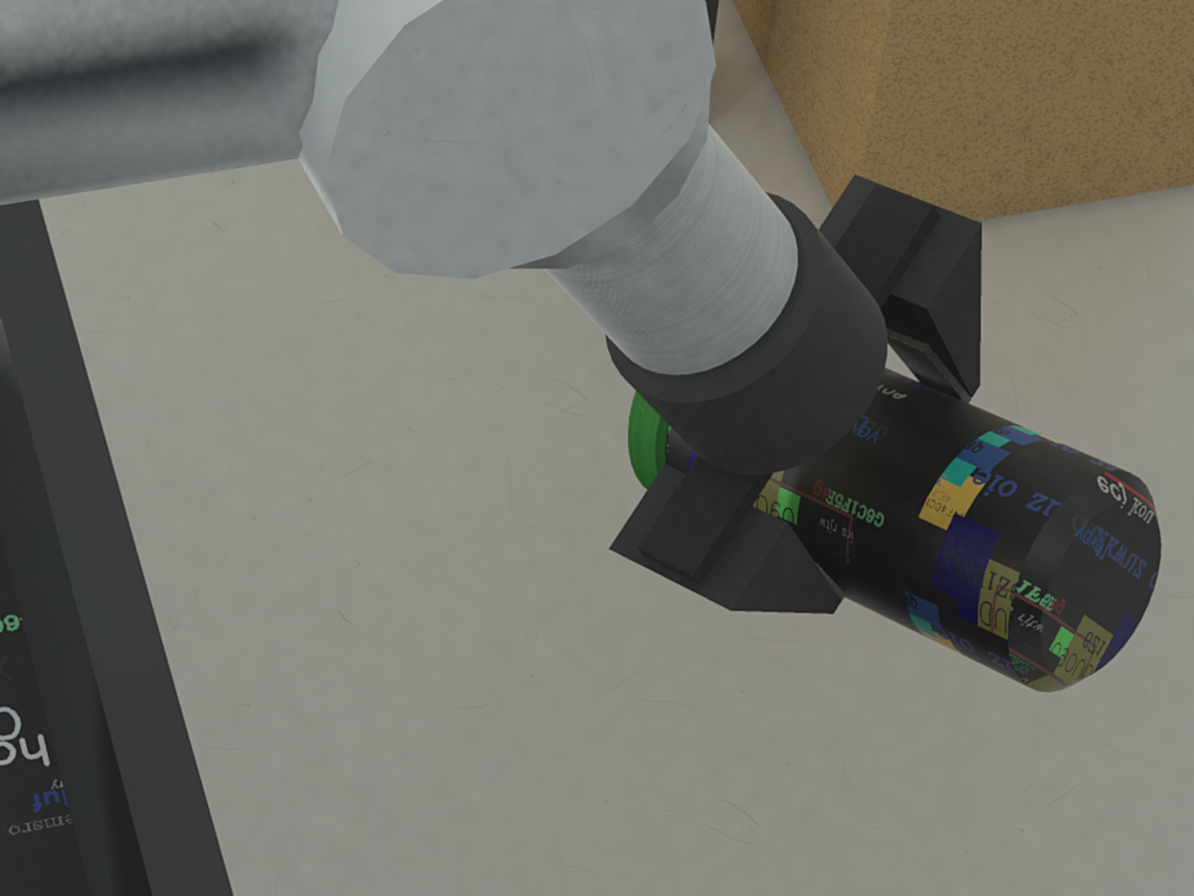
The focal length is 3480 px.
1. Check whether the distance from the camera to the surface at 319,253 is below 200cm.
no
2. Compute the depth of the surface at 560,293 in camera coordinates.
approximately 236cm
3. Please estimate how far the surface at 846,213 lies from the jar at 963,530.
approximately 9cm
